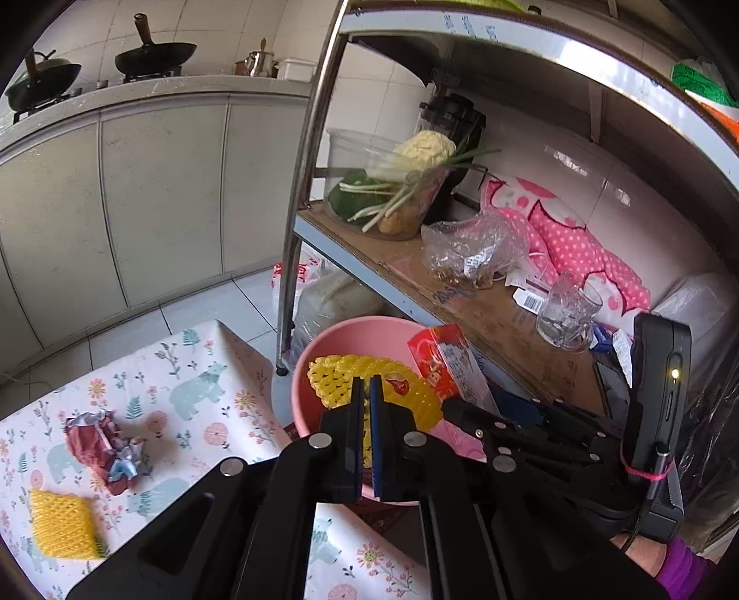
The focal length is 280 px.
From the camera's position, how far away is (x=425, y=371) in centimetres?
20.0

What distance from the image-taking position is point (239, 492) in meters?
0.055

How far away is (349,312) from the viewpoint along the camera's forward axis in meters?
0.571

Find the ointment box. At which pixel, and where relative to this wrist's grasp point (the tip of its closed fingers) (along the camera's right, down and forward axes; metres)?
(444, 365), offset (0.053, 0.001, 0.060)

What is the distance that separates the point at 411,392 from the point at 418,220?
15.27 inches

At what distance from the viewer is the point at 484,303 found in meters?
0.386

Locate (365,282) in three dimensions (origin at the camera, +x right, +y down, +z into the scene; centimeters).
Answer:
(-0.3, -4.9, 44.7)

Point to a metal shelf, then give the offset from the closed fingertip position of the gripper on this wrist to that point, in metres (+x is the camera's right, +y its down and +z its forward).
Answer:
(485, 314), offset (0.163, -0.034, 0.237)

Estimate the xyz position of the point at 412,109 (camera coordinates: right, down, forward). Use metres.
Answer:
(0.130, -0.585, 0.654)

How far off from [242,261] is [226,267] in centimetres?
7.1

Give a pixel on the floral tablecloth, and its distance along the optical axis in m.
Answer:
(194,393), 0.222 m

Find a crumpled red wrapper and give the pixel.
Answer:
(104,446)

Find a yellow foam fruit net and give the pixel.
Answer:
(356,376)

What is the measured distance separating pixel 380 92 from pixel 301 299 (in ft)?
2.270

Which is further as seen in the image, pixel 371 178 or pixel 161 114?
pixel 161 114

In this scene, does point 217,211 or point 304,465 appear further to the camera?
point 217,211

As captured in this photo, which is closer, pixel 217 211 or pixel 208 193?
pixel 208 193

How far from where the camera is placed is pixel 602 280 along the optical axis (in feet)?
1.355

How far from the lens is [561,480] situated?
0.291ft

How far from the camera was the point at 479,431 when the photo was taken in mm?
147

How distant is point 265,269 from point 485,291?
984 millimetres

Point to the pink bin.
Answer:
[301,368]

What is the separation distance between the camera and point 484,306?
382 millimetres
